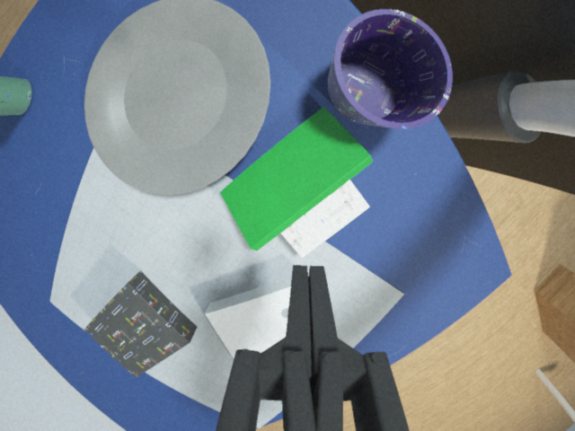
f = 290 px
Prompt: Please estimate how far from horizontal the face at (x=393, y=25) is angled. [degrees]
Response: 86

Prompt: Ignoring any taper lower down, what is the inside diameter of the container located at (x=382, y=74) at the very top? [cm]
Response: 8.6

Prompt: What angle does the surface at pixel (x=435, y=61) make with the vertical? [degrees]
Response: 3

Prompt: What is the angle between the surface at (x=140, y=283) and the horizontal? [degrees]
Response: 90

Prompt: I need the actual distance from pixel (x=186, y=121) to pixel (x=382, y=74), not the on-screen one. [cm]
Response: 21.1

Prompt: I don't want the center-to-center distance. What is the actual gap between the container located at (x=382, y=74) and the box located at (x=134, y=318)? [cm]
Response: 29.7

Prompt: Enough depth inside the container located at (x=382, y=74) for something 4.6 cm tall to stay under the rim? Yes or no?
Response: Yes.

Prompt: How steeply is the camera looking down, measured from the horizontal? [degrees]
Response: 75

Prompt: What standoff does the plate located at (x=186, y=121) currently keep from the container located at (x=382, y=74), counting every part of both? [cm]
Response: 5.5

